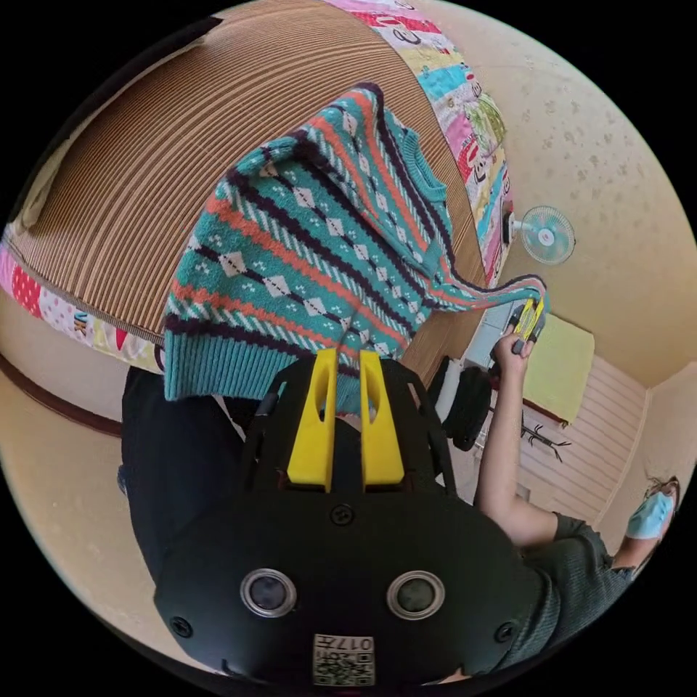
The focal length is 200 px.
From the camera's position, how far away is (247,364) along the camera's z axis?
29.6cm

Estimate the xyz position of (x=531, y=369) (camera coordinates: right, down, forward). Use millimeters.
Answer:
(1916, 146, 1673)

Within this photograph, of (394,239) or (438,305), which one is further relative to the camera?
(438,305)

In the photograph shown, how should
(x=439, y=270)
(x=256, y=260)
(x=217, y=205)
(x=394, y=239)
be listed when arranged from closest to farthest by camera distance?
(x=217, y=205)
(x=256, y=260)
(x=394, y=239)
(x=439, y=270)

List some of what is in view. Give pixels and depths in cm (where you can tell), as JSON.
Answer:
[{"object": "bright patterned quilt", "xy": [465, 94]}, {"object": "small fan", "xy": [546, 234]}, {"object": "green sweater", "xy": [319, 239], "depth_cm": 30.0}, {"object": "ribbed brown bed mat", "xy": [145, 167]}]

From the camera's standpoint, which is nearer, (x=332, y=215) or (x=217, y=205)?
(x=217, y=205)

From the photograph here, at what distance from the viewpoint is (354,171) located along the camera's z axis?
0.814ft

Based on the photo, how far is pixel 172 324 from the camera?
18.6 centimetres

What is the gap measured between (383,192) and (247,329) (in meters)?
0.357

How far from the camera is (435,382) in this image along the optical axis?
913mm

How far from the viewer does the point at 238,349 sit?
0.277 m

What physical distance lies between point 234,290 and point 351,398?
35.1cm

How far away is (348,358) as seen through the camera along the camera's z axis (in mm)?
434

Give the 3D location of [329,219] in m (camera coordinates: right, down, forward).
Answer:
(-0.036, -0.224, 0.293)

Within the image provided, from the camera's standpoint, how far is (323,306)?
1.157ft

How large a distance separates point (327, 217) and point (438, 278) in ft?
1.317

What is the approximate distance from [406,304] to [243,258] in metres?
0.399

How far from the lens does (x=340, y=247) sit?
1.085 ft
